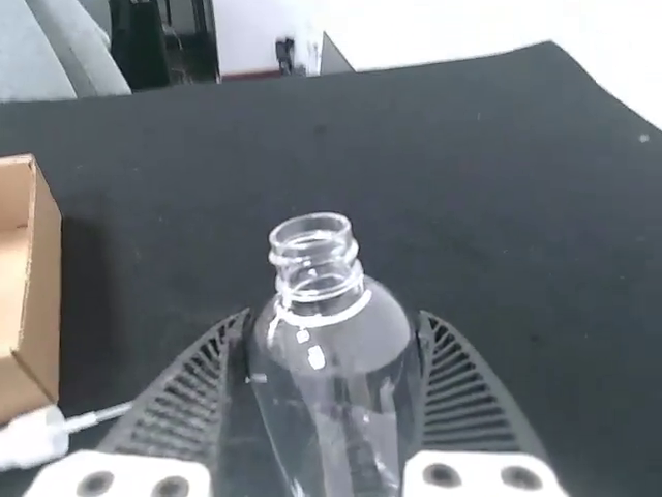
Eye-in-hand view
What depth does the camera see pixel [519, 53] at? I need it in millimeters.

490 mm

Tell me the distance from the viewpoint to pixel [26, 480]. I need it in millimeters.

215 mm

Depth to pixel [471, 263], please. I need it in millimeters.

304 mm

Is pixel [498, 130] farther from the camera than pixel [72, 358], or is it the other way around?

pixel [498, 130]

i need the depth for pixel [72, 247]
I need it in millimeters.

308 mm

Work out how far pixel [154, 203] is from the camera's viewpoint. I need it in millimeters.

336 mm

